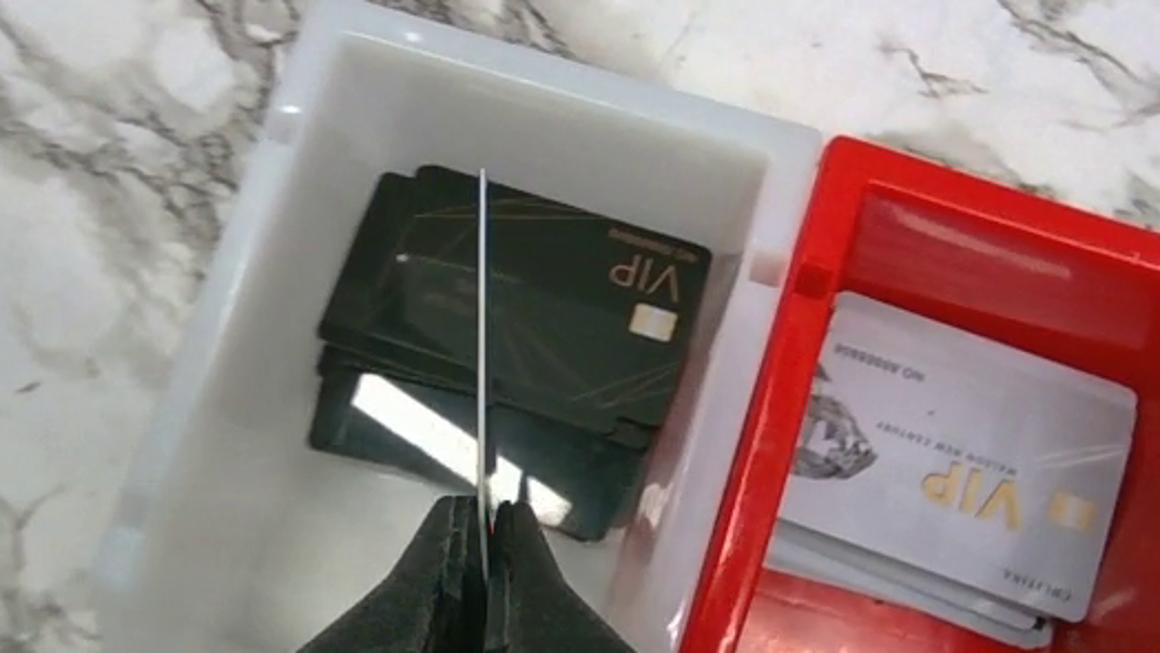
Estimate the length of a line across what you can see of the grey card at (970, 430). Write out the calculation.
Actual size ≈ 6.5 cm
Endpoints: (923, 569), (1000, 343)
Size in the image = √((1000 - 923)² + (569 - 343)²) = 239 px
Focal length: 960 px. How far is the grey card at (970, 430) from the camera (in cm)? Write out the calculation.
Distance = focal length · actual size / size in the image = 960 · 6.5 / 239 = 26.1 cm
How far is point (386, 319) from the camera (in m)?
0.26
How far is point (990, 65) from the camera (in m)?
0.30
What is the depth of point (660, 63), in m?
0.30
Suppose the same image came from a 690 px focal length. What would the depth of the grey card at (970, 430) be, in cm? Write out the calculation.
Distance = focal length · actual size / size in the image = 690 · 6.5 / 239 = 18.8 cm
